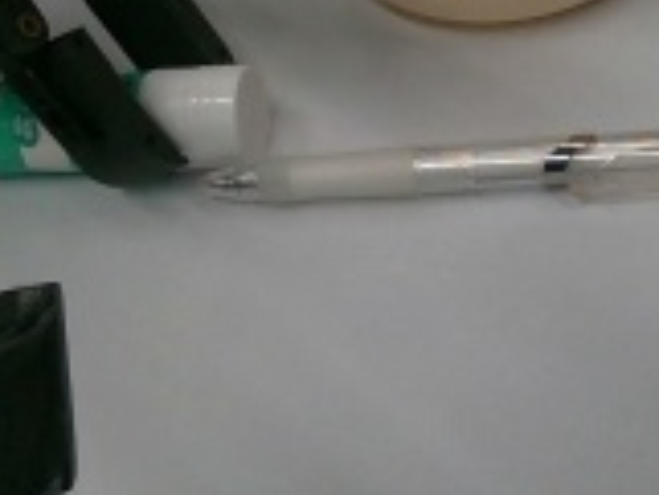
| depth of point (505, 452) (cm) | 16.6 |
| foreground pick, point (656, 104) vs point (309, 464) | point (309, 464) |
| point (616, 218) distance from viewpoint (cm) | 19.4 |
